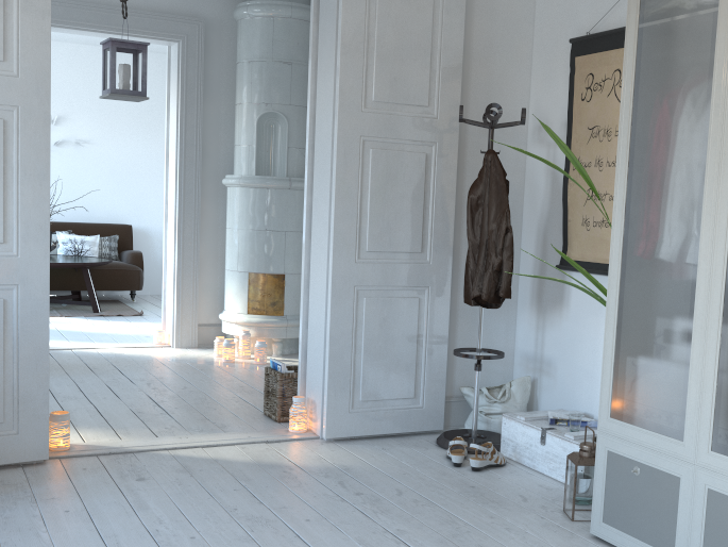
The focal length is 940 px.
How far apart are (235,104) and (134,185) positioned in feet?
13.8

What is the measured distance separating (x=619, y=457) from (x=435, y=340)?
1678 millimetres

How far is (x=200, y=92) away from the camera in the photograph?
728cm

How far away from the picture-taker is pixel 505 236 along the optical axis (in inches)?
174

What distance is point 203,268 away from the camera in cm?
746

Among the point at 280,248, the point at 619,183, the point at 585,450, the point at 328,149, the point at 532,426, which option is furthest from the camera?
the point at 280,248

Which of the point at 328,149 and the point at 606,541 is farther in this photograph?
the point at 328,149

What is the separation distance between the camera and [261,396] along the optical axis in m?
5.65

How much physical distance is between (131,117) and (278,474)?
784 cm

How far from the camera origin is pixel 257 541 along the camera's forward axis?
3.21m

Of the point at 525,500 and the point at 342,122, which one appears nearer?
the point at 525,500

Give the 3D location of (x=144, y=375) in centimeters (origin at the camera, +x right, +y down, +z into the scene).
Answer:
(-143, 66, 617)

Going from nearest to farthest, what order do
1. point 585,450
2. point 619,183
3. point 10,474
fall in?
point 619,183 → point 585,450 → point 10,474

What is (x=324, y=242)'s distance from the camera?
4.63 m

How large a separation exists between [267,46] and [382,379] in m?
3.27

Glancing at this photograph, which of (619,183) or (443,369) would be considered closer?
(619,183)

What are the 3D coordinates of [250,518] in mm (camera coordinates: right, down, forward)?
(-416, 897, 3436)

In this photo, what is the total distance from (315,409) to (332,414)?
169 mm

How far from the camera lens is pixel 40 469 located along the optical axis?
156 inches

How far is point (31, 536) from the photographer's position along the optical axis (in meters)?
3.18

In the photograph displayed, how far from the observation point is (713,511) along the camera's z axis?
2.83 meters

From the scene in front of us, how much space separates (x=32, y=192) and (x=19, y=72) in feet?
1.55

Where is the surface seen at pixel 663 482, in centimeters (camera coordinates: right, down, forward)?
(98, 68, 303)
